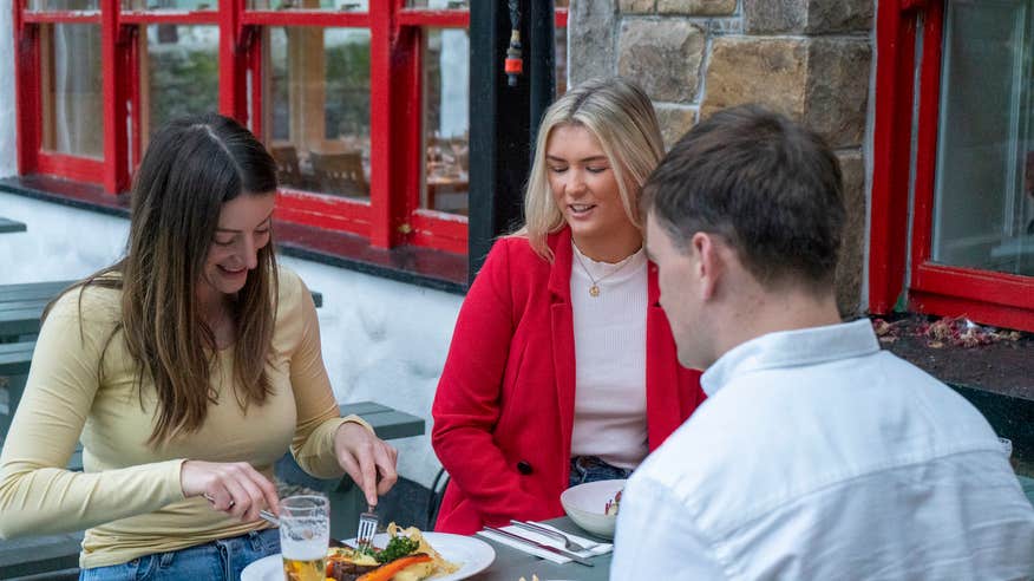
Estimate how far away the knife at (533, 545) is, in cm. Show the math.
Edges: (484, 528), (594, 566)
Real size across the view ~ 20.0 cm
Size in pixels = sqrt((594 - 484)**2 + (566 - 528)**2) = 116 px
Focal length ~ 1430 px
Distance = focal length * real size / size in pixels = 1430 * 20.0 / 116 = 246.6 cm
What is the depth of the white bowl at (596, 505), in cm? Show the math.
Edges: (560, 500), (620, 500)
Real size across the view ~ 11.1 cm
Size in pixels = 620 - 560 = 60 px
Distance = focal length * real size / size in pixels = 1430 * 11.1 / 60 = 264.6 cm
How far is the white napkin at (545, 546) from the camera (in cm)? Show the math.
Edges: (480, 531), (593, 566)
Real size across the view ~ 20.4 cm
Size in pixels = sqrt((593 - 480)**2 + (566 - 531)**2) = 118 px
Distance = focal length * real size / size in pixels = 1430 * 20.4 / 118 = 247.2 cm
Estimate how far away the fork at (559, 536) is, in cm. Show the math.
Edges: (510, 520), (592, 548)
Real size across the view ~ 15.2 cm
Size in pixels = sqrt((592 - 510)**2 + (548 - 520)**2) = 87 px
Distance = focal length * real size / size in pixels = 1430 * 15.2 / 87 = 249.8 cm
